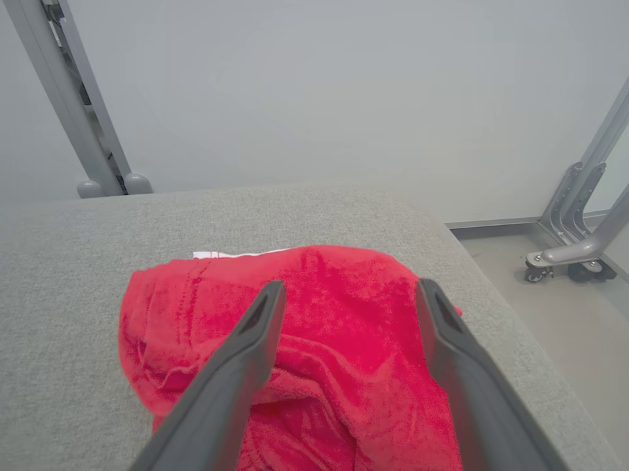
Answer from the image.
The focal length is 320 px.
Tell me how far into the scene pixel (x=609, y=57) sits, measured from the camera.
0.575 metres
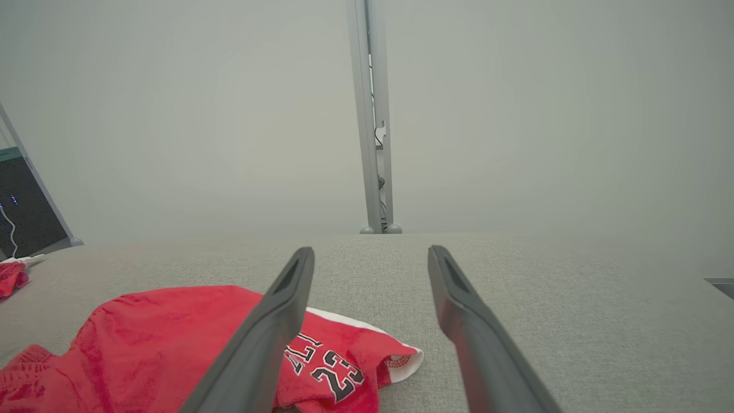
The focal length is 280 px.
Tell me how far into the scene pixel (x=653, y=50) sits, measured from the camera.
0.514 metres
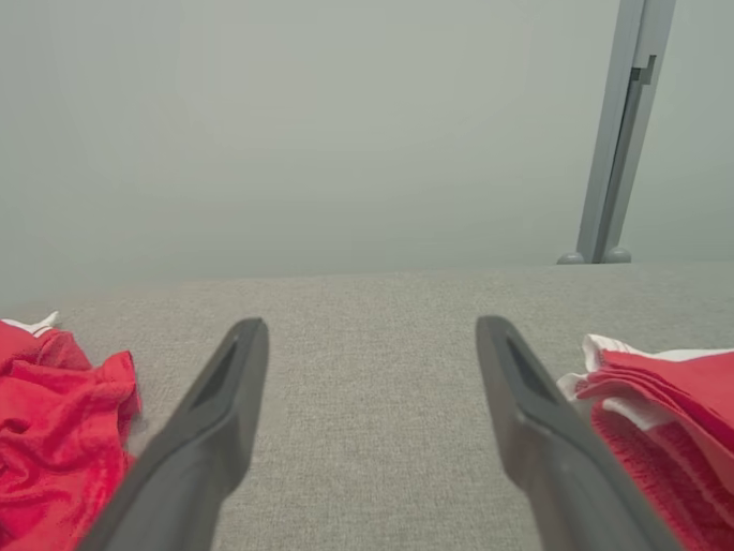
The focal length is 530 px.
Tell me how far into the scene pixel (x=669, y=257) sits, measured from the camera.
0.780 metres
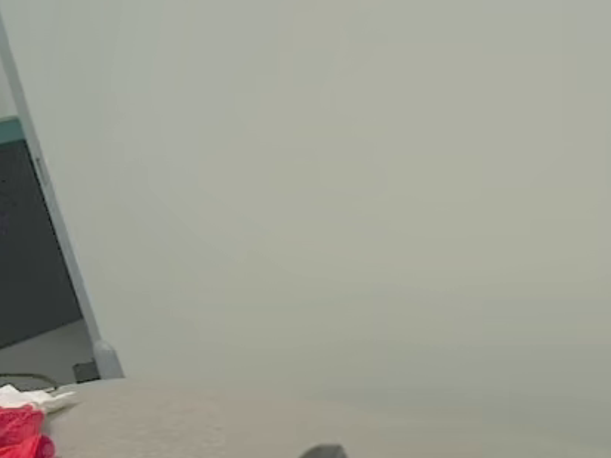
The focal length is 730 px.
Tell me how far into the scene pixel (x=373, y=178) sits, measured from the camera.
0.820 metres
